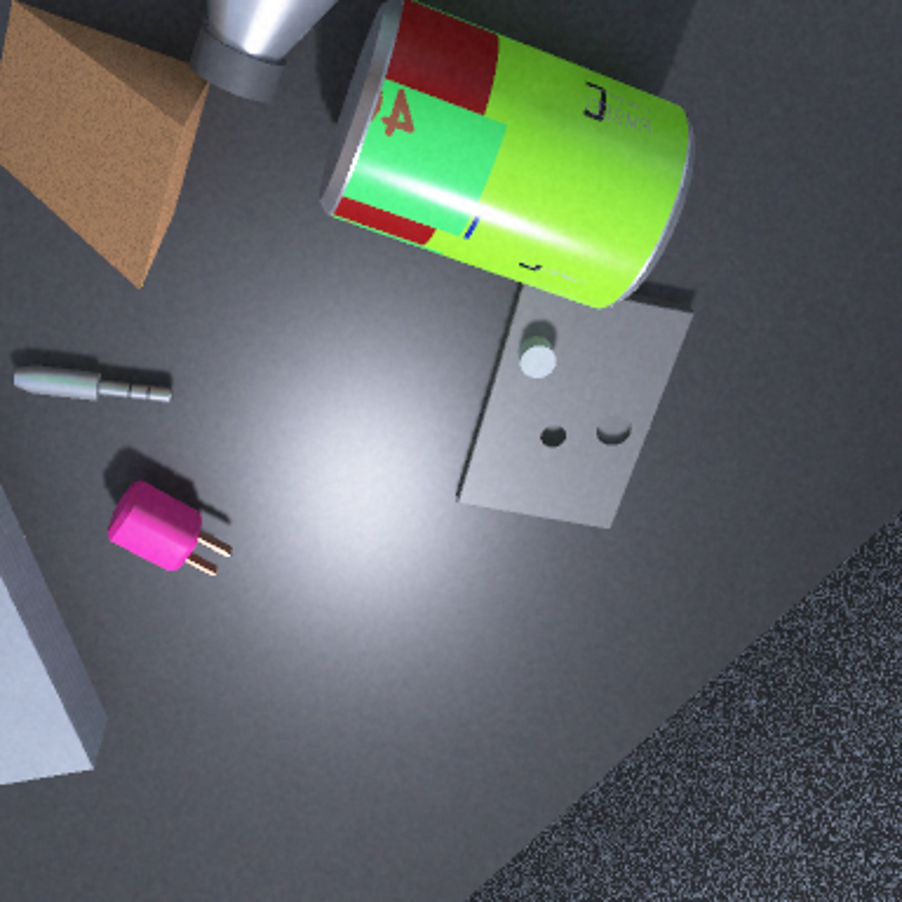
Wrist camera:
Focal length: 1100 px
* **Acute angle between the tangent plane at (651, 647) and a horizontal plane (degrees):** 0
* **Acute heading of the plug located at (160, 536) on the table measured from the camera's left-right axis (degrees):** 37
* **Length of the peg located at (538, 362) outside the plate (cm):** 0.9
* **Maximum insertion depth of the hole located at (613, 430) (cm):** 0.4
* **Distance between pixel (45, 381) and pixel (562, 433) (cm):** 21.6
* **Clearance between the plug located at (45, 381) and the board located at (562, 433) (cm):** 12.8
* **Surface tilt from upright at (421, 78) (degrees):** 55
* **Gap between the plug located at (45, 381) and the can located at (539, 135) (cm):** 11.3
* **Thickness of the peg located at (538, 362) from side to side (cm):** 1.4
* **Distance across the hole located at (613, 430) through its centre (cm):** 1.5
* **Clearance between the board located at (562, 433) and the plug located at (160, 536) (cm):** 10.2
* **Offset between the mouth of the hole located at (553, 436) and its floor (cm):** 0.7
